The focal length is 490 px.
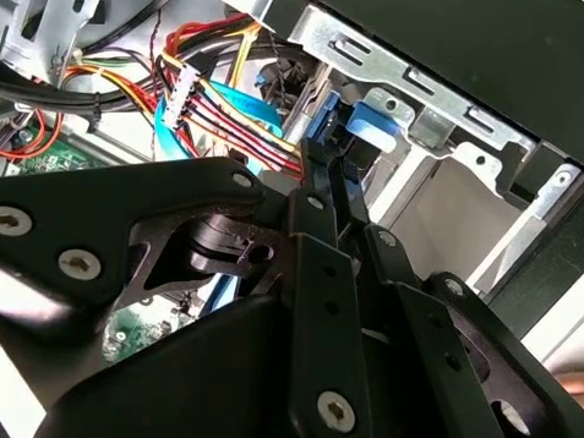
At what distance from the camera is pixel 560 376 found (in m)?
0.391

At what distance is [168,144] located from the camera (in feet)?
0.544

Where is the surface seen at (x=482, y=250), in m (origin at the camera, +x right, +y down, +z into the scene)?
(0.070, 0.011, 0.178)

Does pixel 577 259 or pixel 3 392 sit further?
pixel 577 259

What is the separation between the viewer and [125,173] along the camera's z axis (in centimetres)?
9.3

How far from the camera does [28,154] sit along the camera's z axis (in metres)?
0.298

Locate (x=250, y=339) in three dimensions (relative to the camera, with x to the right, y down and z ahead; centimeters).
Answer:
(-0.7, 2.0, 8.2)

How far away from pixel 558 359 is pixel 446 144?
30.6 cm

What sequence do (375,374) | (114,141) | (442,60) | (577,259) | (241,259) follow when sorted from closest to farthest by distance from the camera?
(375,374)
(241,259)
(442,60)
(577,259)
(114,141)

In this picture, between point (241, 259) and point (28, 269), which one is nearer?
point (28, 269)

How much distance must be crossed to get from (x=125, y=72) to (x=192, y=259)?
22.4 centimetres

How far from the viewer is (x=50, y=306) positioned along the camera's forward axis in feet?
0.213

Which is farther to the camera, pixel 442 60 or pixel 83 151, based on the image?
pixel 83 151

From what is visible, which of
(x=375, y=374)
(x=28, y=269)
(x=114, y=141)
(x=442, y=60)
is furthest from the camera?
(x=114, y=141)

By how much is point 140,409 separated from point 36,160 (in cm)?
30.8

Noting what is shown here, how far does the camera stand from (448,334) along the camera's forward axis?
0.313 ft

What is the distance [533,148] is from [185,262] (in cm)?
11.3

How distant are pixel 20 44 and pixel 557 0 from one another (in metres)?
0.249

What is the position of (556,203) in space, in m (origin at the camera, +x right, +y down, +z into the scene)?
(0.086, -0.005, 0.158)

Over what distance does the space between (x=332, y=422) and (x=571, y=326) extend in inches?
14.96

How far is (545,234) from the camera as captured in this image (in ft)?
0.520

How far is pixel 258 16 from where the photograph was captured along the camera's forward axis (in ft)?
0.458

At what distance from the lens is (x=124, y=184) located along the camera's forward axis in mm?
90
